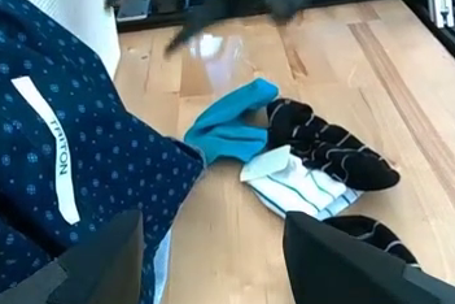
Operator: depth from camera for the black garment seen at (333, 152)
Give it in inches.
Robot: 15.1 in
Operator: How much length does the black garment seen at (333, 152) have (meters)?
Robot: 0.146 m
